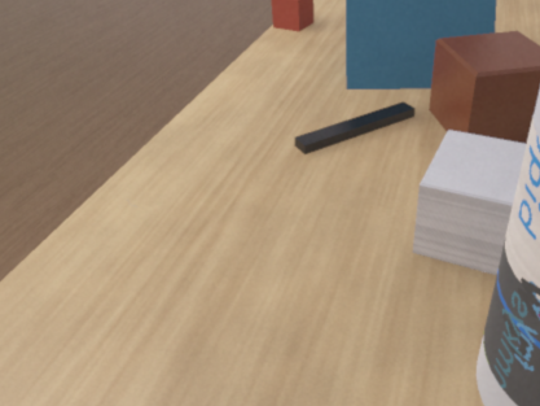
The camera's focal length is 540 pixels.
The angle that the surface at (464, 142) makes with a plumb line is 90 deg.
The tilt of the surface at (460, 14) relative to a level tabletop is 64 deg.
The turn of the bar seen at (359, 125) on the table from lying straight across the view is 28 deg.
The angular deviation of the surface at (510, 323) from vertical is 0 deg.
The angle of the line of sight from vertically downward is 54 deg.
